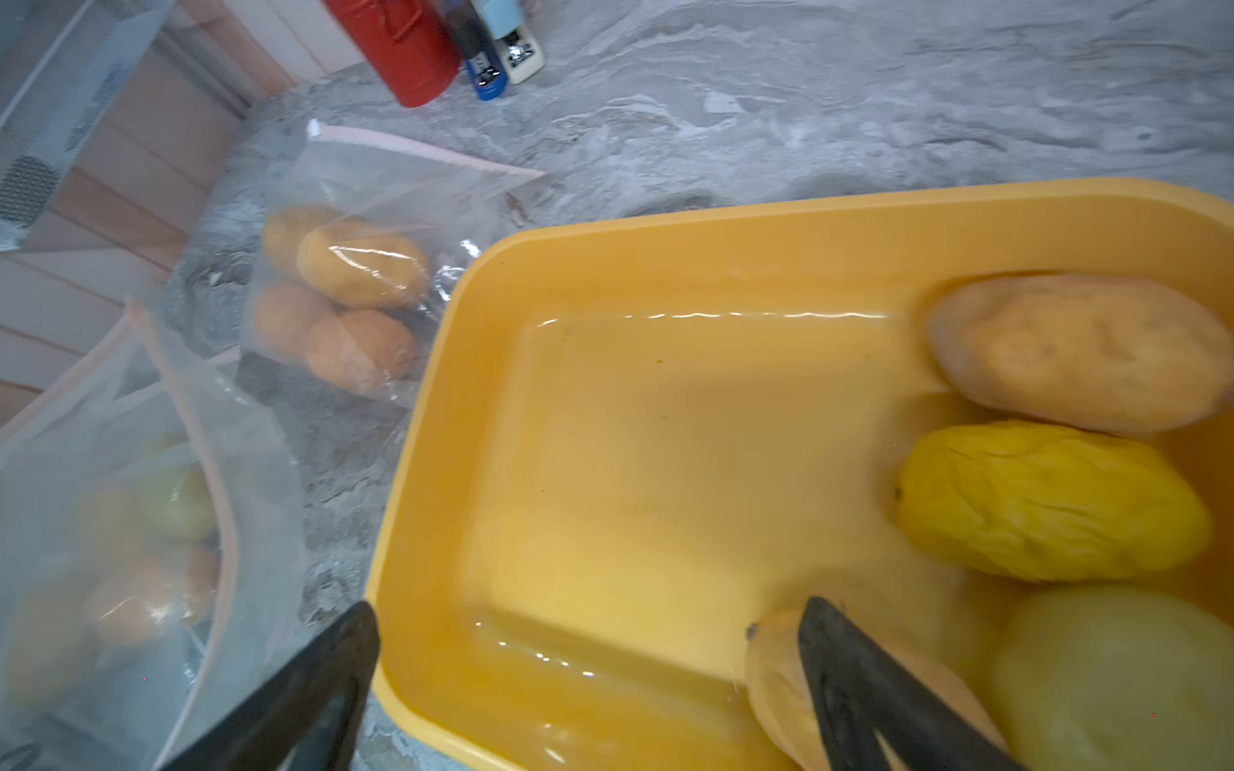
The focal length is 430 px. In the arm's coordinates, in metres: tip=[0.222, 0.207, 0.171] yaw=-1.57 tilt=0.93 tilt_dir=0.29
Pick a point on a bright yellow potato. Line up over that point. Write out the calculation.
Bright yellow potato: pixel (1030, 502)
Spot straight below the gripper: (698, 601)
Gap right in the image ≈ 0.132 m
Gap up in the image ≈ 0.035 m
Image right, in the arm's axes = (cos(yaw), sin(yaw)) = (cos(-1.57), sin(-1.57)) = (0.001, -1.000)
Image up, in the arm's axes = (-sin(yaw), cos(yaw)) = (1.000, 0.001)
Move = gap right × image right + gap up × image up = 0.132 × (0.001, -1.000) + 0.035 × (1.000, 0.001) = (0.035, -0.132) m
New position = tip + move = (0.222, 0.207) + (0.035, -0.132) = (0.257, 0.075) m
Distance to move = √(0.035² + (-0.132)²) = 0.137 m
Lined up before moving (within 0.02 m)? 0.137 ≥ 0.02, so no
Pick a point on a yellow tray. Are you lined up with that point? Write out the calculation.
Yellow tray: pixel (683, 392)
Spot straight below the gripper: (698, 601)
Gap right in the image ≈ 0.000 m
Gap up in the image ≈ 0.112 m
Image right, in the arm's axes = (cos(yaw), sin(yaw)) = (cos(-1.57), sin(-1.57)) = (0.001, -1.000)
Image up, in the arm's axes = (-sin(yaw), cos(yaw)) = (1.000, 0.001)
Move = gap right × image right + gap up × image up = 0.000 × (0.001, -1.000) + 0.112 × (1.000, 0.001) = (0.112, 0.000) m
New position = tip + move = (0.222, 0.207) + (0.112, 0.000) = (0.334, 0.207) m
Distance to move = √(0.112² + 0.000²) = 0.112 m
Lined up (within 0.02 m)? 0.112 ≥ 0.02, so no
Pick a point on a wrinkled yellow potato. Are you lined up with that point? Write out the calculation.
Wrinkled yellow potato: pixel (777, 689)
Spot straight below the gripper: (698, 601)
Gap right in the image ≈ 0.035 m
Gap up in the image ≈ -0.027 m
Image right, in the arm's axes = (cos(yaw), sin(yaw)) = (cos(-1.57), sin(-1.57)) = (0.001, -1.000)
Image up, in the arm's axes = (-sin(yaw), cos(yaw)) = (1.000, 0.001)
Move = gap right × image right + gap up × image up = 0.035 × (0.001, -1.000) + (-0.027) × (1.000, 0.001) = (-0.027, -0.035) m
New position = tip + move = (0.222, 0.207) + (-0.027, -0.035) = (0.195, 0.172) m
Distance to move = √((-0.027)² + (-0.035)²) = 0.044 m
Lined up (within 0.02 m)? 0.044 ≥ 0.02, so no
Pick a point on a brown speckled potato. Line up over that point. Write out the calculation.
Brown speckled potato: pixel (1086, 351)
Spot straight below the gripper: (698, 601)
Gap right in the image ≈ 0.158 m
Gap up in the image ≈ 0.083 m
Image right, in the arm's axes = (cos(yaw), sin(yaw)) = (cos(-1.57), sin(-1.57)) = (0.001, -1.000)
Image up, in the arm's axes = (-sin(yaw), cos(yaw)) = (1.000, 0.001)
Move = gap right × image right + gap up × image up = 0.158 × (0.001, -1.000) + 0.083 × (1.000, 0.001) = (0.083, -0.158) m
New position = tip + move = (0.222, 0.207) + (0.083, -0.158) = (0.305, 0.049) m
Distance to move = √(0.083² + (-0.158)²) = 0.178 m
Lined up before moving (within 0.02 m)? 0.178 ≥ 0.02, so no
